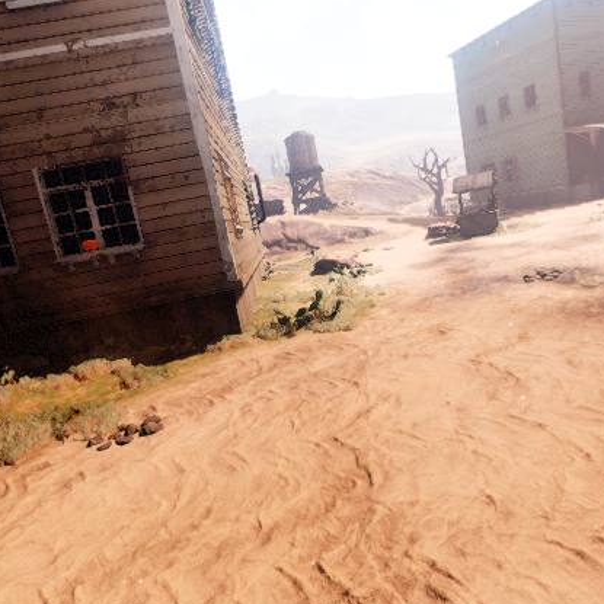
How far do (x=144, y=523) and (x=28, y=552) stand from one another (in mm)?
763

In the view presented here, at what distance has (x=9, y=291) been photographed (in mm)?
7789

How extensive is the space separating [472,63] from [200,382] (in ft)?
105

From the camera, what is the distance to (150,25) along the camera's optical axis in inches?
284

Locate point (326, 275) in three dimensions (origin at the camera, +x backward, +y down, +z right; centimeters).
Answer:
(-1354, -77, 74)

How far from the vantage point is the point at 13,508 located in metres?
3.78

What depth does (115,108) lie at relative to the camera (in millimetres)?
7403

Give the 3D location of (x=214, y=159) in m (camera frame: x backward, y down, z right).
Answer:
(-8.22, -2.51, -1.52)

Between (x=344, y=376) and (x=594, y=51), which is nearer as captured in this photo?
(x=344, y=376)

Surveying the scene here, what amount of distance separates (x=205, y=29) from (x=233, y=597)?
1277cm

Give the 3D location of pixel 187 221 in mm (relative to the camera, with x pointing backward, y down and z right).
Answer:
(-7717, -1318, -1873)

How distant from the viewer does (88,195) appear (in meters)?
7.63

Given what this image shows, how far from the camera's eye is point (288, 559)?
2562 millimetres

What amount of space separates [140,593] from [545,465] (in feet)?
8.27

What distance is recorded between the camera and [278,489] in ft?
10.7

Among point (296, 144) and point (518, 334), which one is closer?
point (518, 334)

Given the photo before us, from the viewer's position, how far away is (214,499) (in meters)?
3.33

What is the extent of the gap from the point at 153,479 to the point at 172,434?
0.81 metres

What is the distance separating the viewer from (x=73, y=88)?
288 inches

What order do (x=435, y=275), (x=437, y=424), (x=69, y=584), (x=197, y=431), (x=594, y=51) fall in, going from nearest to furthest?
(x=69, y=584) → (x=437, y=424) → (x=197, y=431) → (x=435, y=275) → (x=594, y=51)

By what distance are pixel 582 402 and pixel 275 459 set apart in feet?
8.08

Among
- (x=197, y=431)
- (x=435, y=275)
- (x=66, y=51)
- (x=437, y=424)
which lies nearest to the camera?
(x=437, y=424)

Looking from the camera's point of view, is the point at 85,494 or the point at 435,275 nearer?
the point at 85,494
